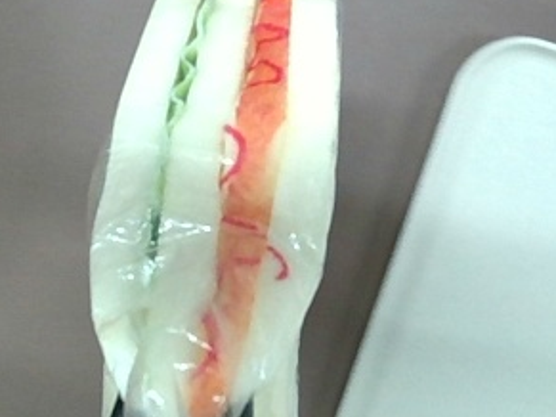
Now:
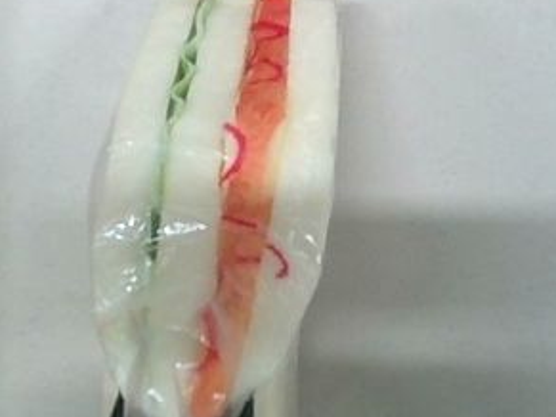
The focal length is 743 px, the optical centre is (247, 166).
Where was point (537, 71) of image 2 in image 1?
out of view
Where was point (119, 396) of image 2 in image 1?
on the gripper
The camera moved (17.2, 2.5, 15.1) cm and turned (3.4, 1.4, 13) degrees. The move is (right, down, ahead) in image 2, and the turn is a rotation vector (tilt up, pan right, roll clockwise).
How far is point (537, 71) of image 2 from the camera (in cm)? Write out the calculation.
In image 1: out of view, so can't triangulate
Depth ≈ 22.8 cm
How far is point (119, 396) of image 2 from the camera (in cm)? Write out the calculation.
In image 1: it moves with the camera, so can't triangulate
Depth ≈ 13.4 cm
